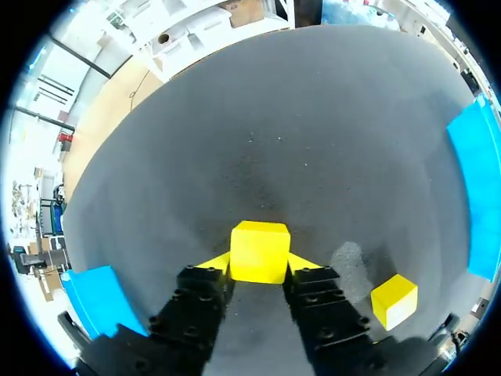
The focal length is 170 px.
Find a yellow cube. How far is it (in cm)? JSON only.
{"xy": [260, 246], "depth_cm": 7.9}
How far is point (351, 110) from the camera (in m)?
0.106
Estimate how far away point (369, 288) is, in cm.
9.3
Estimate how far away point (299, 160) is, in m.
0.110
